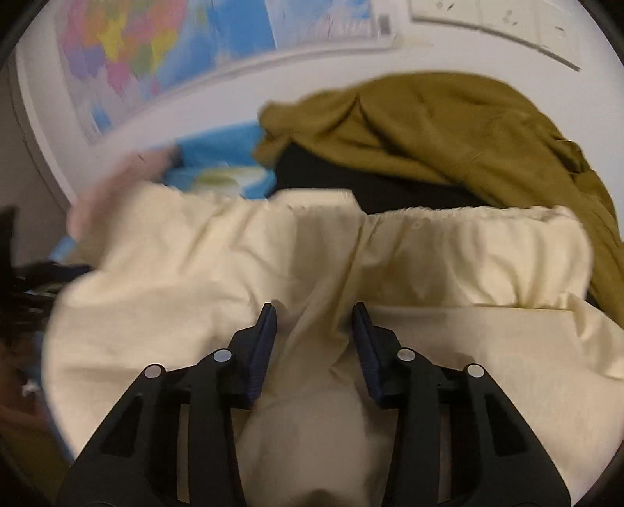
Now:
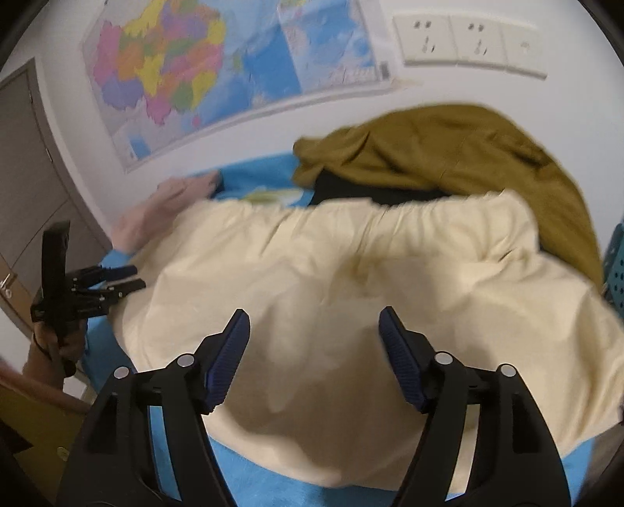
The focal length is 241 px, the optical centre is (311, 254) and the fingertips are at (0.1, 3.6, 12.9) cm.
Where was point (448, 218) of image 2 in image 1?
[484, 244]
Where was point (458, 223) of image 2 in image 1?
[499, 255]
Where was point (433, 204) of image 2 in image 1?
[456, 214]
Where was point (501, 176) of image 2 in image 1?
[549, 181]
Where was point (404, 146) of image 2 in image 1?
[408, 121]
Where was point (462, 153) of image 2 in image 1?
[493, 138]
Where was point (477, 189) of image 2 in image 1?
[515, 193]
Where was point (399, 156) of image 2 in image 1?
[401, 134]
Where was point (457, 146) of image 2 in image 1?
[485, 129]
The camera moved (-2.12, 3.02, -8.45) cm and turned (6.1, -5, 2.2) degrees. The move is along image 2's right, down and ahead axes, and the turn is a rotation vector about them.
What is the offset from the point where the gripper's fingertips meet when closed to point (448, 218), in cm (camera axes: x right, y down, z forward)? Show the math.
Same point in image 1: (484, 244)
Lens distortion: significant, but it mostly cancels in the depth
Without the rotation = (484, 244) rotated by (-6.1, 5, -2.2) degrees = (518, 262)
Shift in x = 518 - 448 = 70 px
Pixels from centre = 518 - 311 = 207 px
Depth = (focal length × move right - pixels from centre × move ahead) / shift = (241 × (-2.12) - 207 × (-8.45)) / 70 = (-510.92 - (-1749.15)) / 70 = 1238.23 / 70 = 17.7 cm
Right of the camera ≈ 11.5 cm
Down from the camera ≈ -3.0 cm
Offset = (right, down, depth) - fingertips = (11.5, -3.0, 17.7) - (0.1, 3.6, 12.9) = (11.4, -6.6, 4.8) cm
Between the fingers? no
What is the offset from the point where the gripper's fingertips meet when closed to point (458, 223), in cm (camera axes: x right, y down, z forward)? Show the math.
Same point in image 1: (499, 255)
Lens distortion: too large to triangulate
Depth ≈ 16.4 cm
Right of the camera ≈ 11.7 cm
Down from the camera ≈ -2.4 cm
Offset = (right, down, depth) - fingertips = (11.7, -2.4, 16.4) - (0.1, 3.6, 12.9) = (11.6, -6.0, 3.5) cm
Between the fingers? no
